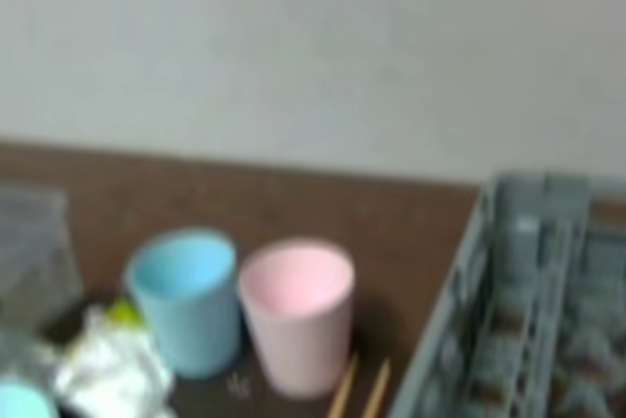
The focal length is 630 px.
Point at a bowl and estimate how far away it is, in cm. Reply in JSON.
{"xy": [10, 411], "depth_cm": 40.2}
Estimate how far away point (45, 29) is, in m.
0.789
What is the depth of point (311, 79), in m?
0.673
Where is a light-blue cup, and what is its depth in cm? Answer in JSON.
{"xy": [180, 270], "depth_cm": 46.5}
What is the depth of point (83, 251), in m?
0.629
